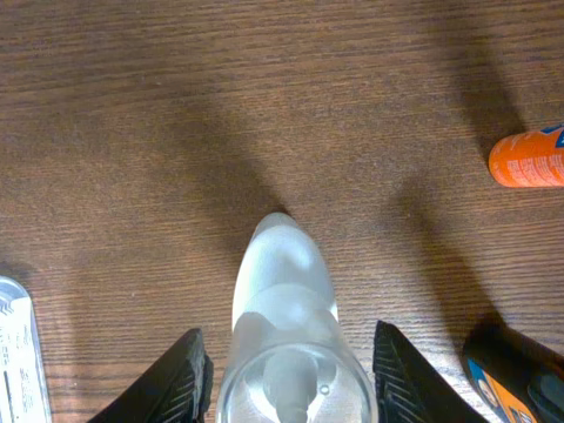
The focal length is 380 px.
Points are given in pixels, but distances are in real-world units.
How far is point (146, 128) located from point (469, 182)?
6.96 inches

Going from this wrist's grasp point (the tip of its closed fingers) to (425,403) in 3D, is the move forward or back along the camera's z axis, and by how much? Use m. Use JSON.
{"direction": "back", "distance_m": 0.033}

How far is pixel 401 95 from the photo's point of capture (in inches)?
8.05

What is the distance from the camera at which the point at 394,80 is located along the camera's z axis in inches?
8.02

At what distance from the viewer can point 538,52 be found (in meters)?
0.204

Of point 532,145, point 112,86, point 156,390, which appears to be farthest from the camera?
point 112,86

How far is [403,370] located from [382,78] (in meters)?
0.169

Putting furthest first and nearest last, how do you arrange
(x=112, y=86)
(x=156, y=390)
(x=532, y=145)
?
(x=112, y=86)
(x=532, y=145)
(x=156, y=390)

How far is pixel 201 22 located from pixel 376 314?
18.3 centimetres

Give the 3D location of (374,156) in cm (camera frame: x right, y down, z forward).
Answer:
(4.9, -2.9, 20.6)

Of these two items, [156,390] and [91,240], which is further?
[91,240]

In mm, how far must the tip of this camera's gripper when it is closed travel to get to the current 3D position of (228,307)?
118

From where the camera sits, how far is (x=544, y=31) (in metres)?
0.204

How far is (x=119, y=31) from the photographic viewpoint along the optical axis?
0.199 meters

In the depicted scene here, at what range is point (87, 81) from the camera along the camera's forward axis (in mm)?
200

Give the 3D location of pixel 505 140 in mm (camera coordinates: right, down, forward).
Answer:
(116, -37, 198)

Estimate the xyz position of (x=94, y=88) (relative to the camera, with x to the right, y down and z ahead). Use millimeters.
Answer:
(-100, -66, 200)

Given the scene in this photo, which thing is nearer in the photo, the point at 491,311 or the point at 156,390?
the point at 156,390

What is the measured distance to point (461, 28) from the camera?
0.203 m

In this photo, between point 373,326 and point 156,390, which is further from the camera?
point 373,326

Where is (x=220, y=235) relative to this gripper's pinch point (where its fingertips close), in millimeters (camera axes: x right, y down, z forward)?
(-31, -22, 112)

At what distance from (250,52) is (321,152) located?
0.213 feet

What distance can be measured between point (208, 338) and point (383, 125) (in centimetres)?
15.0

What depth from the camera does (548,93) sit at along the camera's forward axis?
0.676 ft

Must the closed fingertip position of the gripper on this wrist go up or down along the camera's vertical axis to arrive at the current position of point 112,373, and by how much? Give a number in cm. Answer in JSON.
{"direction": "down", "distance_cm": 5.6}

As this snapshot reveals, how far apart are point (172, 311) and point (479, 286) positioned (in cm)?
17.0

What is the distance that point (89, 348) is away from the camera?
20.8 centimetres
